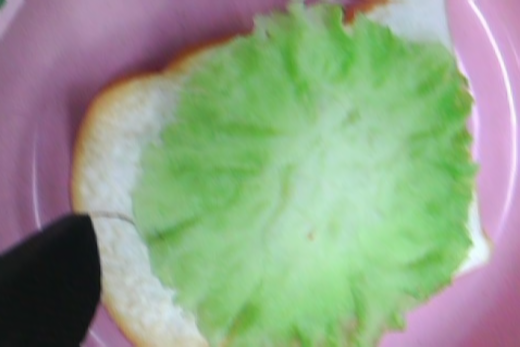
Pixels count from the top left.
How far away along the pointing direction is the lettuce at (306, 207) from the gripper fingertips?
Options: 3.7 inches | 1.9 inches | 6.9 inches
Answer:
1.9 inches
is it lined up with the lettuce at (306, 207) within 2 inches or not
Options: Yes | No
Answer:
Yes
